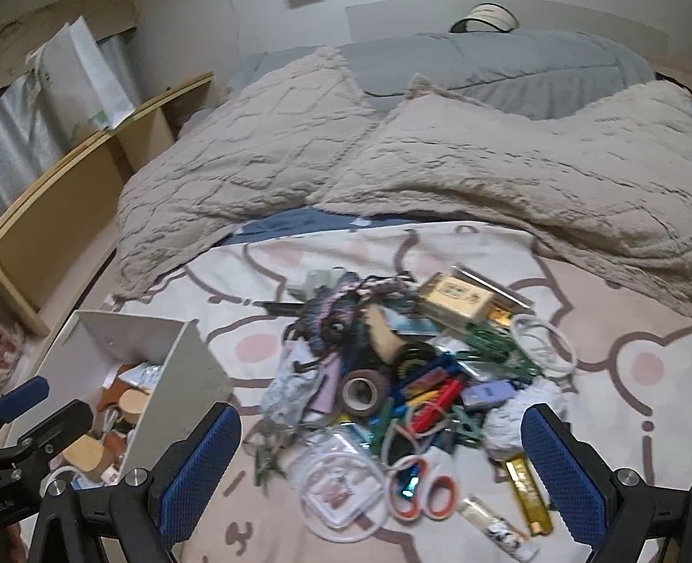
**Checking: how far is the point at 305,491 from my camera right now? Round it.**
10 in.

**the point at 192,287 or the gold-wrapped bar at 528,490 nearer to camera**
The gold-wrapped bar at 528,490.

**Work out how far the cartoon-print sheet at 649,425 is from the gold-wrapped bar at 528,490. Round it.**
5 in.

